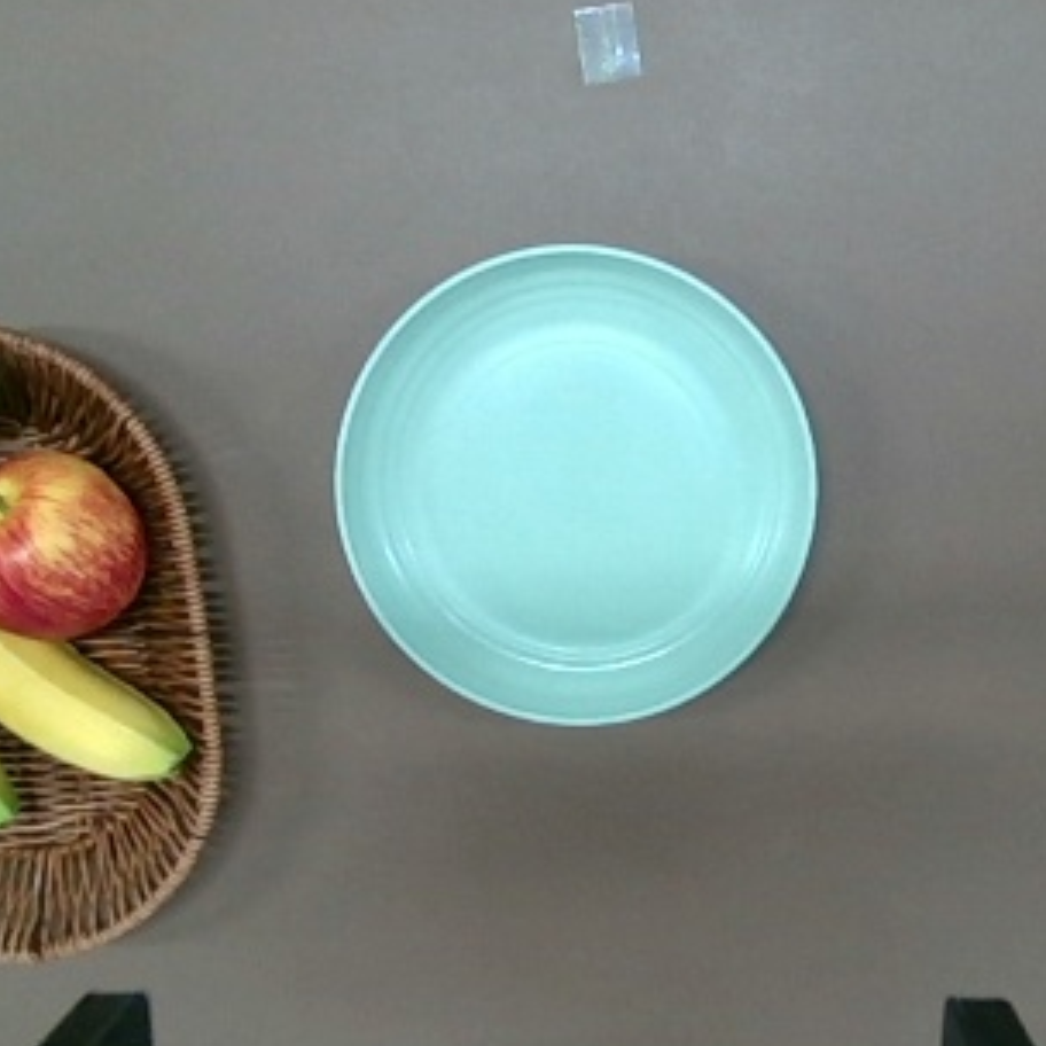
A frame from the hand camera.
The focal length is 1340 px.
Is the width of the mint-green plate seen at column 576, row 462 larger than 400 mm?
No.
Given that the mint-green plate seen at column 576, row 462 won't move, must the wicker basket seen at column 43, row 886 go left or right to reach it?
Right.
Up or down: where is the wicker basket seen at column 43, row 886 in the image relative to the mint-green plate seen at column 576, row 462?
Down.
